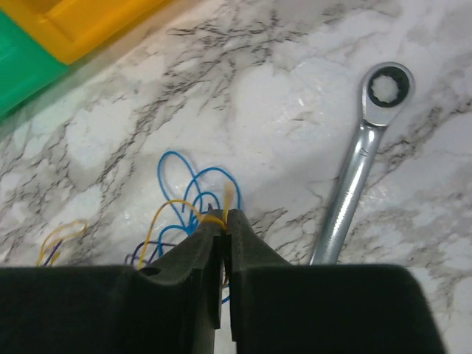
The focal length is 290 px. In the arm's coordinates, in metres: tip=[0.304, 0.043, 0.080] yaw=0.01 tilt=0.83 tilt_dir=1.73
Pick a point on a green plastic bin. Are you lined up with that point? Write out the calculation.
Green plastic bin: pixel (28, 68)
Spot straight below the gripper: (243, 200)
Error right in the image ≈ -0.134 m
Error up in the image ≈ 0.090 m
Image right, in the arm's axes = (cos(yaw), sin(yaw)) = (cos(0.01), sin(0.01)) = (1.000, 0.010)
Image up, in the arm's axes = (-sin(yaw), cos(yaw)) = (-0.010, 1.000)
Move = error right × image right + error up × image up = -0.134 × (1.000, 0.010) + 0.090 × (-0.010, 1.000) = (-0.135, 0.089) m
Target = tip + move = (0.304, 0.043) + (-0.135, 0.089) = (0.169, 0.132) m
Distance to move = √((-0.135)² + 0.089²) = 0.162 m
Lined up (within 0.02 m)? 0.162 ≥ 0.02, so no
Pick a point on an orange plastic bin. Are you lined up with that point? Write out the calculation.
Orange plastic bin: pixel (68, 27)
Spot straight below the gripper: (243, 200)
Error right in the image ≈ -0.101 m
Error up in the image ≈ 0.111 m
Image right, in the arm's axes = (cos(yaw), sin(yaw)) = (cos(0.01), sin(0.01)) = (1.000, 0.010)
Image up, in the arm's axes = (-sin(yaw), cos(yaw)) = (-0.010, 1.000)
Move = error right × image right + error up × image up = -0.101 × (1.000, 0.010) + 0.111 × (-0.010, 1.000) = (-0.102, 0.110) m
Target = tip + move = (0.304, 0.043) + (-0.102, 0.110) = (0.202, 0.153) m
Distance to move = √((-0.102)² + 0.110²) = 0.150 m
Lined up (within 0.02 m)? 0.150 ≥ 0.02, so no
